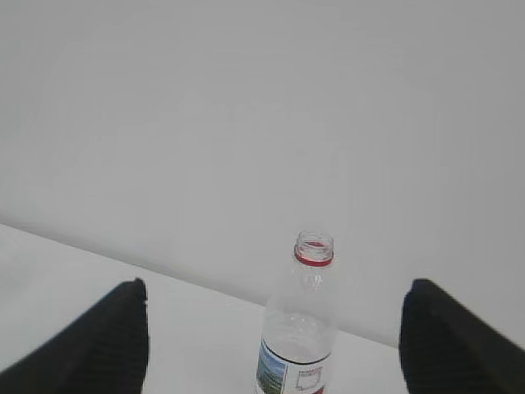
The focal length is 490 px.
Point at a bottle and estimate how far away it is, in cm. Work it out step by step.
Position in the image: (295, 364)
Edge pixels: (261, 337), (333, 348)
Apparent span = √((333 - 261)² + (348 - 337)²) = 73 px
True span ≈ 6.0 cm
Depth = focal length × true span / apparent span = 490 × 6.0 / 73 = 40.3 cm
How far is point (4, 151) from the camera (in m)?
0.704
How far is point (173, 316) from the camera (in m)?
0.598
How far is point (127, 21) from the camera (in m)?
0.564
